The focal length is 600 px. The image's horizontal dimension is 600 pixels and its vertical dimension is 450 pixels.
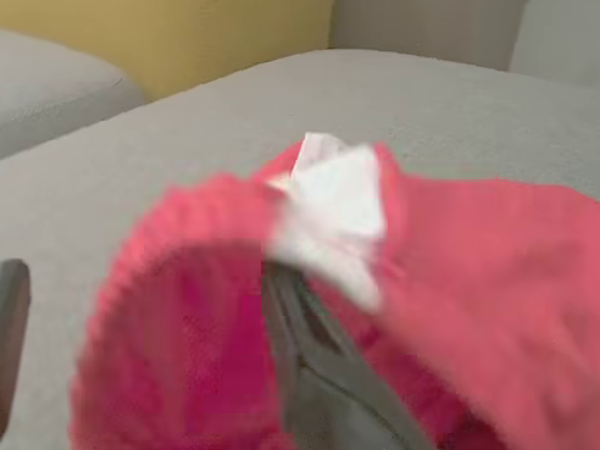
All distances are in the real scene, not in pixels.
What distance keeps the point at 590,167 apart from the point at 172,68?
18.36 inches

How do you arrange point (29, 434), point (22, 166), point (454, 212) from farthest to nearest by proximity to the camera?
point (22, 166) → point (454, 212) → point (29, 434)

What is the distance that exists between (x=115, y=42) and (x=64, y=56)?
0.082m

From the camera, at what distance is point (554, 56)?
1046 mm

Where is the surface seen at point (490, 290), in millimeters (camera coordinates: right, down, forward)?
(59, 21, 211)

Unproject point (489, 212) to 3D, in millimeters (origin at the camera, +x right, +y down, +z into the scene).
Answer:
(69, -5, 248)

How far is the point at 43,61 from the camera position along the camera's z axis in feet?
2.093

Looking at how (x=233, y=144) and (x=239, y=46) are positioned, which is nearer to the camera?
(x=233, y=144)

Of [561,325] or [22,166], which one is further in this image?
[22,166]

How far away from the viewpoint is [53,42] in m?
0.789

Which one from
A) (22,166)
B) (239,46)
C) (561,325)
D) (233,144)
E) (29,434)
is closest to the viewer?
(29,434)

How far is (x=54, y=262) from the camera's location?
255 millimetres

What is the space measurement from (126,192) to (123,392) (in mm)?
217

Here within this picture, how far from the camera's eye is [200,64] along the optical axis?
711 millimetres

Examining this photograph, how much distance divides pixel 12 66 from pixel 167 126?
0.995ft

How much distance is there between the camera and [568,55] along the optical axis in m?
1.036

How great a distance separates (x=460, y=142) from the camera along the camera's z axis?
0.431 m

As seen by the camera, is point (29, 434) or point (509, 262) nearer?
point (29, 434)

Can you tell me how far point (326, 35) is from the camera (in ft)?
2.949

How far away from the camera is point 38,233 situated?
0.906 feet

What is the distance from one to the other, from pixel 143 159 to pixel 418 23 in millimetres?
621

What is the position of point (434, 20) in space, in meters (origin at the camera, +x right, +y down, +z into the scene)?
(0.174, -0.276, 0.870)

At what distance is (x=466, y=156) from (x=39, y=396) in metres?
0.311
